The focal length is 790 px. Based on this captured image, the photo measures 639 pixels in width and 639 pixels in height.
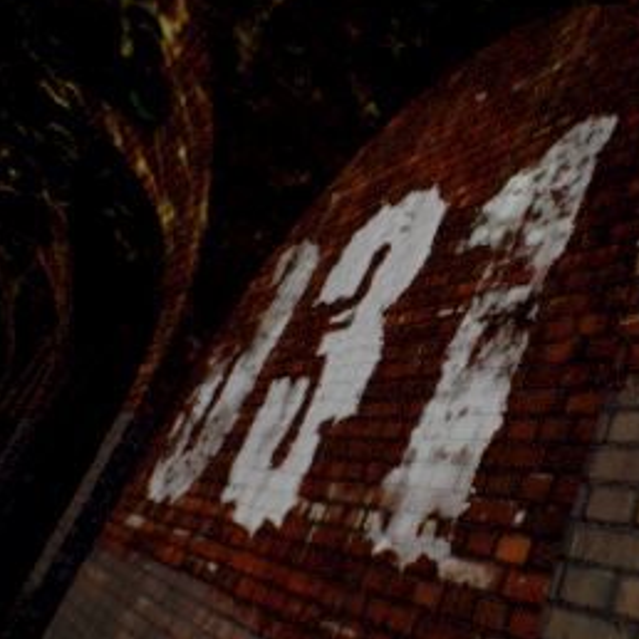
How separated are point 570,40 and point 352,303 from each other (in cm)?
170

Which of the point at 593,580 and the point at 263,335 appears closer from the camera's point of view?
the point at 593,580

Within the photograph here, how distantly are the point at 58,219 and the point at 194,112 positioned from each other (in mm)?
4850

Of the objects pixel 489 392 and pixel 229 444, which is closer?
pixel 489 392

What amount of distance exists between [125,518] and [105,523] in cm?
36

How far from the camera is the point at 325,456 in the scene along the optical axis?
3.46m

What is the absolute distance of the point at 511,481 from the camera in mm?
2301

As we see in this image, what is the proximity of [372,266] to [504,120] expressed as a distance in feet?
3.36

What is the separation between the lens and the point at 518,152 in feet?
11.5

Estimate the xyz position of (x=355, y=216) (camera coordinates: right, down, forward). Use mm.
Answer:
(249, -633, 4952)

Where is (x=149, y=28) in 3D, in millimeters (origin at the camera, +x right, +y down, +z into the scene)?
(-1114, -2005, 5811)

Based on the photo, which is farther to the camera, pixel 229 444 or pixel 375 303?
pixel 229 444

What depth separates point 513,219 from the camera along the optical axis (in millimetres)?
3184

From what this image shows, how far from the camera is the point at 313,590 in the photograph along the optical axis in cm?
295

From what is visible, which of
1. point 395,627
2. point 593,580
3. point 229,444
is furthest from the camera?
point 229,444

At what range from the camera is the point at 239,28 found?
207 inches

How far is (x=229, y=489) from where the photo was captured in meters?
4.21

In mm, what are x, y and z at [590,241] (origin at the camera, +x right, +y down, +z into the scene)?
(941, -270, 2619)

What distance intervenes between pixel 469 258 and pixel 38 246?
945 cm

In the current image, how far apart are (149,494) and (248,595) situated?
210 centimetres

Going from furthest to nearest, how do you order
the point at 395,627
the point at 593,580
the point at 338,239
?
1. the point at 338,239
2. the point at 395,627
3. the point at 593,580

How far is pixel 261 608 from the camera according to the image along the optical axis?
10.6ft

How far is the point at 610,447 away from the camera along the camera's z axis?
5.68 feet
